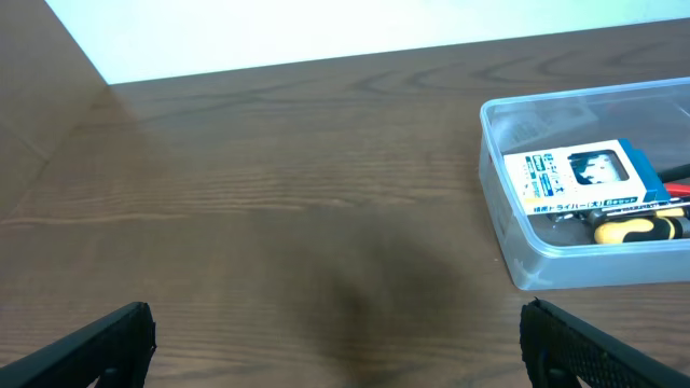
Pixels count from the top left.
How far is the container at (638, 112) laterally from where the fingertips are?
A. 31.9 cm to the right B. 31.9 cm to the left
A. 31.9 cm to the right
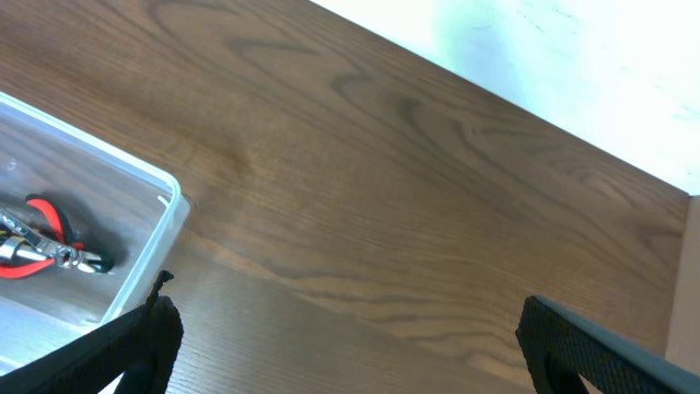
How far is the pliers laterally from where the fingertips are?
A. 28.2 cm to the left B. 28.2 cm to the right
A. 28.2 cm to the left
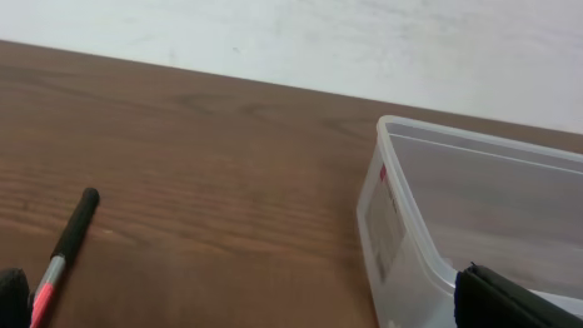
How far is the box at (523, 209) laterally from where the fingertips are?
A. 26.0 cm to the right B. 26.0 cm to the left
A. 26.0 cm to the right
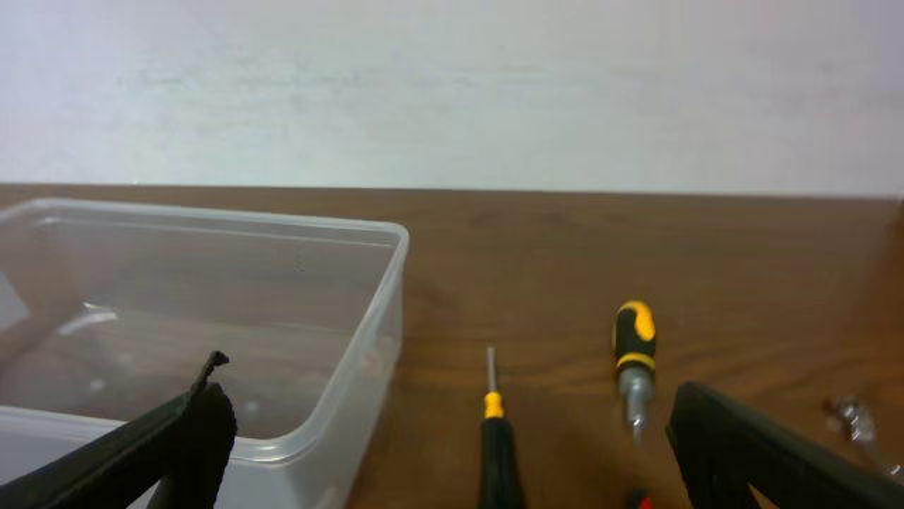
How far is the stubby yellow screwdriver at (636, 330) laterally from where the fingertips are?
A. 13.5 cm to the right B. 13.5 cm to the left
A. 13.5 cm to the right
